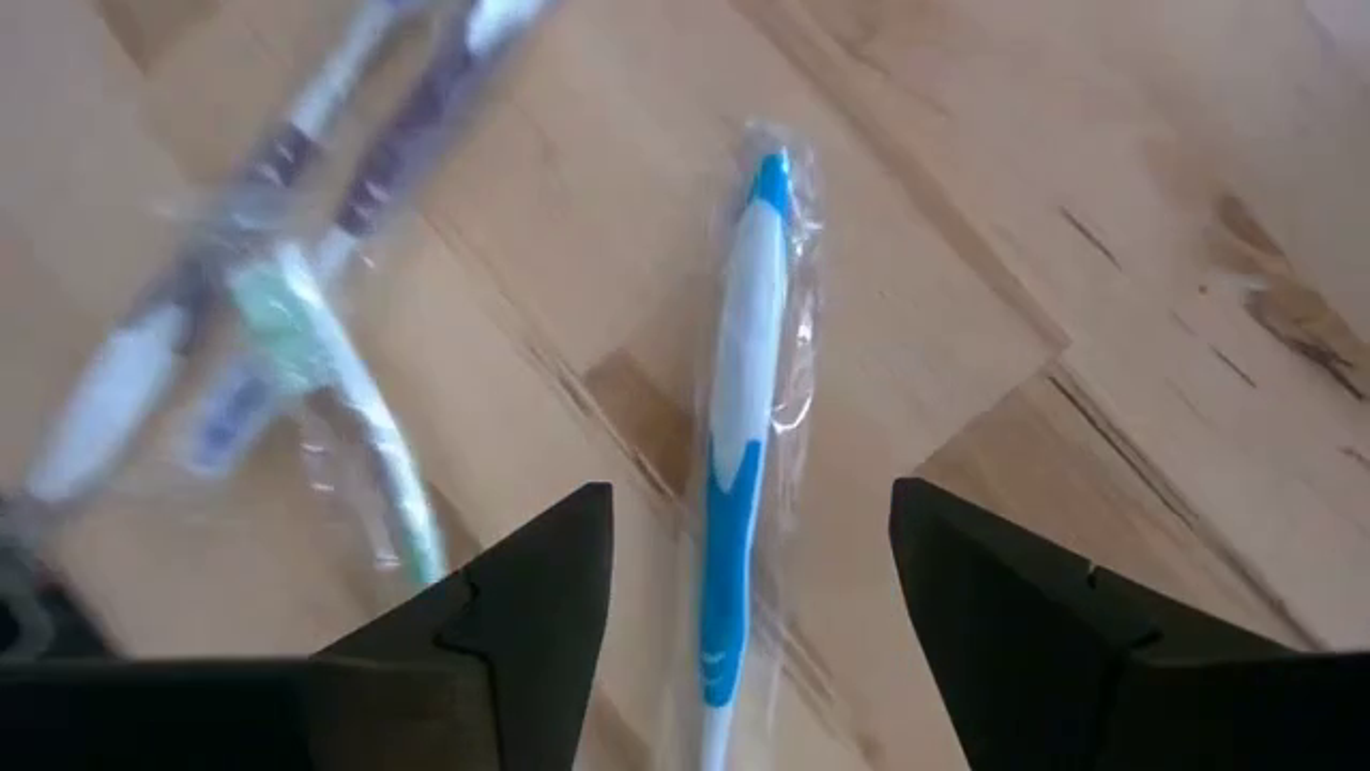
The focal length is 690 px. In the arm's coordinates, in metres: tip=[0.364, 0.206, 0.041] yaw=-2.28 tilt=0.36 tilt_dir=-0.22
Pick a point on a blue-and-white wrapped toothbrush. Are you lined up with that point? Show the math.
Blue-and-white wrapped toothbrush: pixel (731, 407)
Where the gripper would land: (781, 459)
Offset right in the picture ~ -0.010 m
Offset up in the picture ~ 0.012 m
Picture right, in the arm's axes = (cos(yaw), sin(yaw)) = (cos(-2.28), sin(-2.28)) = (-0.651, -0.759)
Picture up, in the arm's axes = (-sin(yaw), cos(yaw)) = (0.759, -0.651)
Move = offset right * picture right + offset up * picture up = -0.010 * (-0.651, -0.759) + 0.012 * (0.759, -0.651) = (0.016, 0.000) m
Target = tip + move = (0.364, 0.206) + (0.016, 0.000) = (0.380, 0.206) m
Length of the move = sqrt(0.016**2 + 0.000**2) = 0.016 m
Lined up (within 0.02 m)? 0.016 < 0.02, so yes
